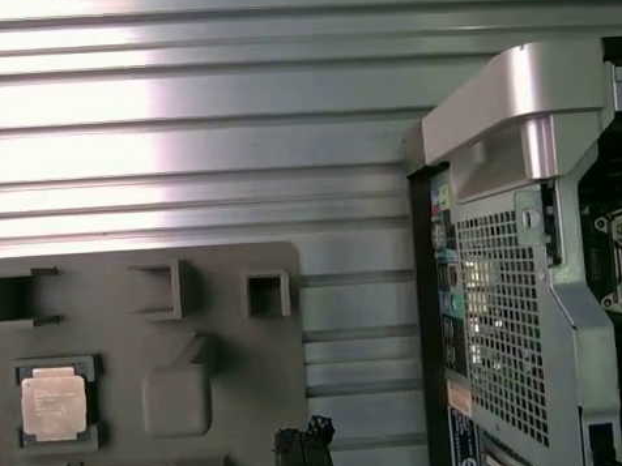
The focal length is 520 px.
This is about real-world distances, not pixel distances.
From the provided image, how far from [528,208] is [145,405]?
0.190m

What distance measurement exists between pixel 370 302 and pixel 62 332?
221 millimetres

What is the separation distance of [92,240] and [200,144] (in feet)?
0.344

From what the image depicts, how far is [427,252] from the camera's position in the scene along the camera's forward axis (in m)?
0.366

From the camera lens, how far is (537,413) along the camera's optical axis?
0.249 m

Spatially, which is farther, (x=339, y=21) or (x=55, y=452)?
(x=339, y=21)

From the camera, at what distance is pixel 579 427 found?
0.704ft

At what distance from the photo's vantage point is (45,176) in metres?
0.360

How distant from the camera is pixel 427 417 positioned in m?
0.363

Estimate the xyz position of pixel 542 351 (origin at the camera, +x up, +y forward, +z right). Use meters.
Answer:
(-0.054, 0.238, 0.104)

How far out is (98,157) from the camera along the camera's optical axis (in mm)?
365

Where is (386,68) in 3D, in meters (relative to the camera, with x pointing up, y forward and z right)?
(0.121, 0.390, 0.055)

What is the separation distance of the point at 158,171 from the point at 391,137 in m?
0.171

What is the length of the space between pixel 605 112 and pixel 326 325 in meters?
0.220

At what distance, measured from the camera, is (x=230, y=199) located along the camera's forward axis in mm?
374

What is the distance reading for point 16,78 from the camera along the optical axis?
36.3cm

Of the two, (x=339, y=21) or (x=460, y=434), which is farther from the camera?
(x=339, y=21)

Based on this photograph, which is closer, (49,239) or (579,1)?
(49,239)

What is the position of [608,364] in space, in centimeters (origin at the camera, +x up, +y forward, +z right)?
(-5.3, 21.5, 11.9)

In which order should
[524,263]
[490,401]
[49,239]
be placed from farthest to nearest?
[49,239], [490,401], [524,263]

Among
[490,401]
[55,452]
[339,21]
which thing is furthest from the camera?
[339,21]

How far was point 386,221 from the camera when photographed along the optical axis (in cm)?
38.4

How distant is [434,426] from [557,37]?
0.301 meters
